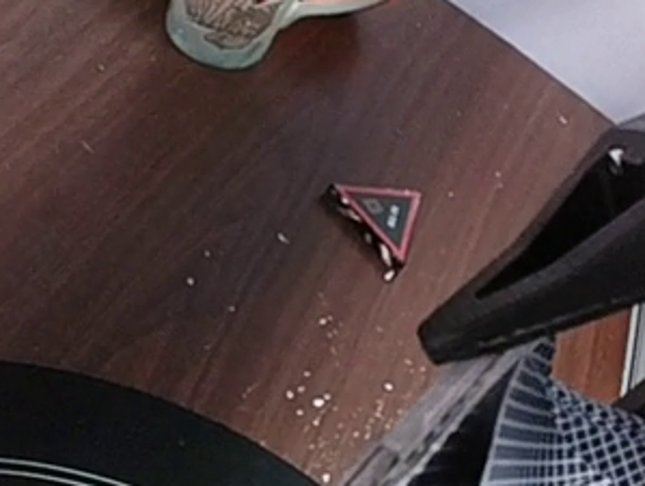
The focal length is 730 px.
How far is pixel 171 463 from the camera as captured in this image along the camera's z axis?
0.308 m

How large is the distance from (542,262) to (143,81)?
13.68 inches

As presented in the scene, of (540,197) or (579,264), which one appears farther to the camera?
(540,197)

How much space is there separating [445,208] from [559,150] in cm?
17.9

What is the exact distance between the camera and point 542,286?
0.139 meters

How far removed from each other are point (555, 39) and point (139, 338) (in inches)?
21.82

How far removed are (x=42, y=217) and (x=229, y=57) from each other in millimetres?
179

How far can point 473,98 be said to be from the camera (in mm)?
595

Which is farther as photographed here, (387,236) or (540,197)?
(540,197)

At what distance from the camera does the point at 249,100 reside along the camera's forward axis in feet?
1.561

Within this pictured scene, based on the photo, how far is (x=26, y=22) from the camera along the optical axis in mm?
435

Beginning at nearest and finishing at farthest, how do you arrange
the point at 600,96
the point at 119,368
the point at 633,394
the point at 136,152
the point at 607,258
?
1. the point at 607,258
2. the point at 633,394
3. the point at 119,368
4. the point at 136,152
5. the point at 600,96

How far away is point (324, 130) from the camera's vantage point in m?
0.489

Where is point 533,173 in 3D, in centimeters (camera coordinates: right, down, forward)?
(16.9, -5.7, 56.7)

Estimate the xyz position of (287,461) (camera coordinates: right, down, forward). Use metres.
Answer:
(-0.018, 0.103, 0.334)

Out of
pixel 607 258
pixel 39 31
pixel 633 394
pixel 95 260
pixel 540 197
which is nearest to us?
pixel 607 258

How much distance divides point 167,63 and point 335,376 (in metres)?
0.235

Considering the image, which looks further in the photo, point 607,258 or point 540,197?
point 540,197

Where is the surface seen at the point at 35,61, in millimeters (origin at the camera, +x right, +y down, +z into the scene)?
(-178, -113, 419)

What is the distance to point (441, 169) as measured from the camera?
516 mm

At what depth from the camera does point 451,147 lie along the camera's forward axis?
540 millimetres

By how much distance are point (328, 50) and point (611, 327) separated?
0.976ft

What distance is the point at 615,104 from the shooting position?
2.350 feet
